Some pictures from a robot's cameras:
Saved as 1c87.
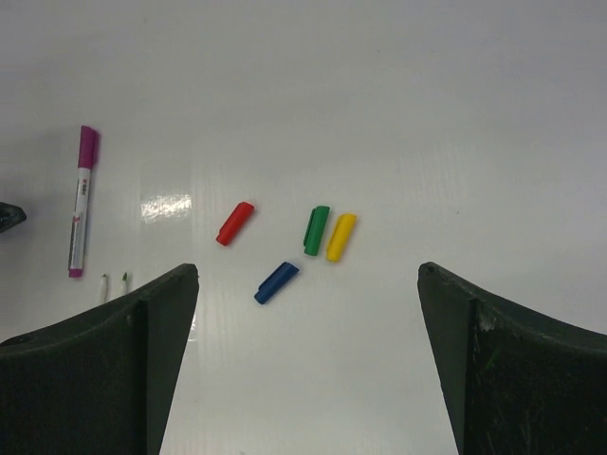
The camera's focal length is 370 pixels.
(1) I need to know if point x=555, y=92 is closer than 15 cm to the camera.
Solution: no
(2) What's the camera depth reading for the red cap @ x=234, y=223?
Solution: 31.2 cm
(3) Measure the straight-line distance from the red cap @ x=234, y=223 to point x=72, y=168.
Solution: 17.3 cm
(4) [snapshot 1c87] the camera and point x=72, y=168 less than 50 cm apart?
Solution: yes
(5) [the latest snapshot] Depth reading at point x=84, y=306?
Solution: 32.0 cm
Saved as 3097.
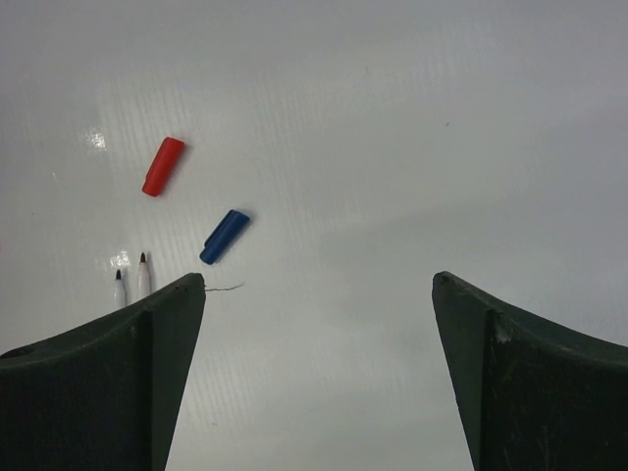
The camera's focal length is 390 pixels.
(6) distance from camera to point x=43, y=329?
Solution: 27.7 cm
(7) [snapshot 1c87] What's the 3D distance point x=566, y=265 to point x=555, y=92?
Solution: 14.7 cm
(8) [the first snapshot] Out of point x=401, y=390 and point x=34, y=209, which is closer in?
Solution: point x=401, y=390
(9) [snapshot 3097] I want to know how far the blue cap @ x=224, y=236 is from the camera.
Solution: 25.0 cm
